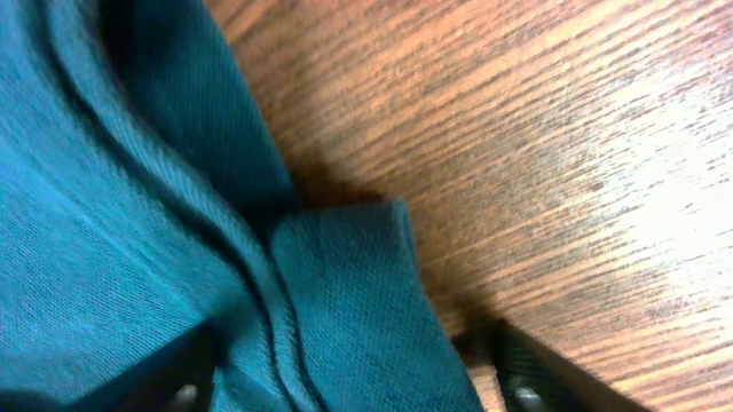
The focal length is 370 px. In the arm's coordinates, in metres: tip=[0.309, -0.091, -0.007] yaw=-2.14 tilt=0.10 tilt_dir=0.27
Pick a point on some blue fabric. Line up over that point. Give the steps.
Blue fabric: pixel (164, 239)
Going straight down, the gripper lands at: (362, 341)
Gap right in the image ≈ -0.044 m
Gap up in the image ≈ 0.029 m
Image right, in the arm's axes = (cos(yaw), sin(yaw)) = (cos(-2.14), sin(-2.14)) = (-0.539, -0.842)
Image up, in the arm's axes = (-sin(yaw), cos(yaw)) = (0.842, -0.539)
Move = gap right × image right + gap up × image up = -0.044 × (-0.539, -0.842) + 0.029 × (0.842, -0.539) = (0.048, 0.021) m
Target = tip + move = (0.309, -0.091) + (0.048, 0.021) = (0.357, -0.070) m
Length of the move = √(0.048² + 0.021²) = 0.052 m
Lined up before the move (within 0.02 m)? 0.052 ≥ 0.02, so no
